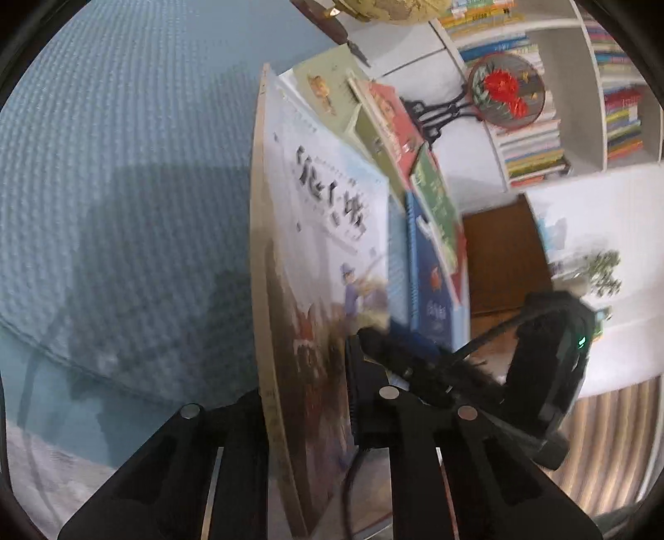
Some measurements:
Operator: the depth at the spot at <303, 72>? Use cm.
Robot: approximately 17.5 centimeters
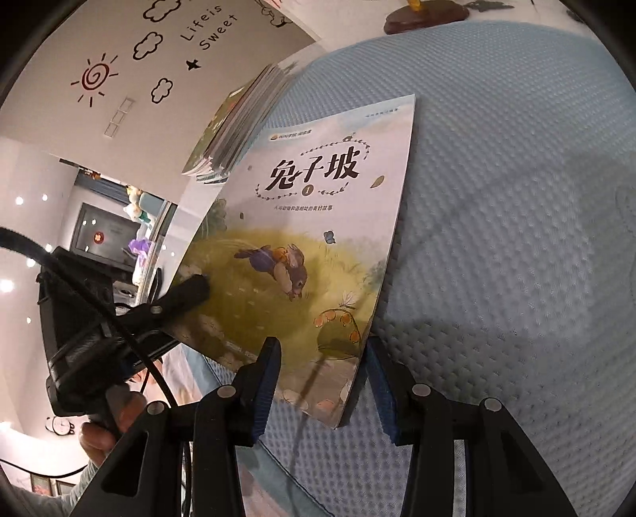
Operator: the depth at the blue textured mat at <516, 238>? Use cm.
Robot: approximately 8.0 centimeters
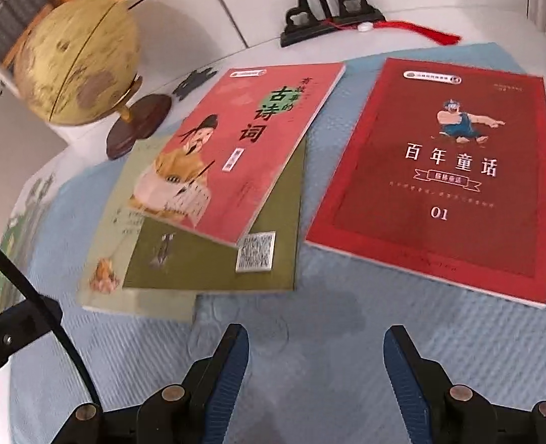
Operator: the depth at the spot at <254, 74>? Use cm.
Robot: approximately 35.3 centimeters
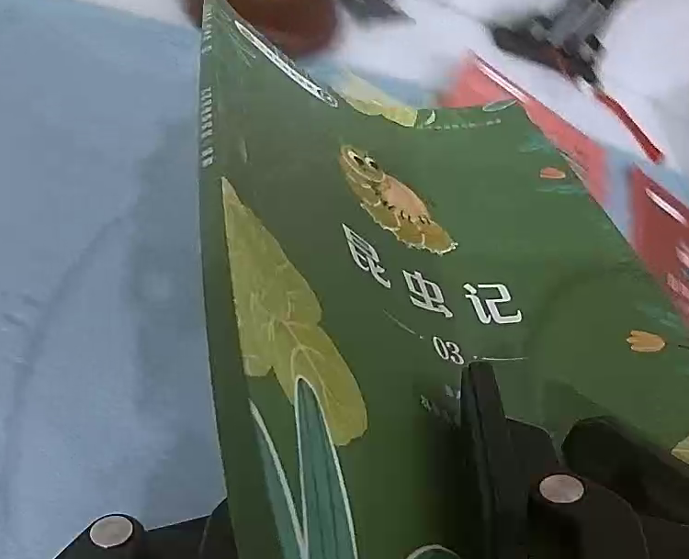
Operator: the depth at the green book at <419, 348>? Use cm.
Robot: approximately 13.2 centimeters
